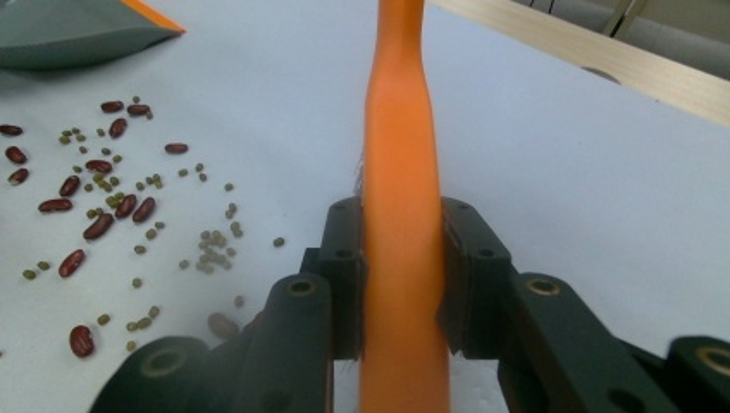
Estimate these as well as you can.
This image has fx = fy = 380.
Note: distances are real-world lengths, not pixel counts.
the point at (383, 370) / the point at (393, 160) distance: 4.7 cm
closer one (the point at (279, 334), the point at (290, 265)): The point at (279, 334)
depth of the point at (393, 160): 8.8 cm
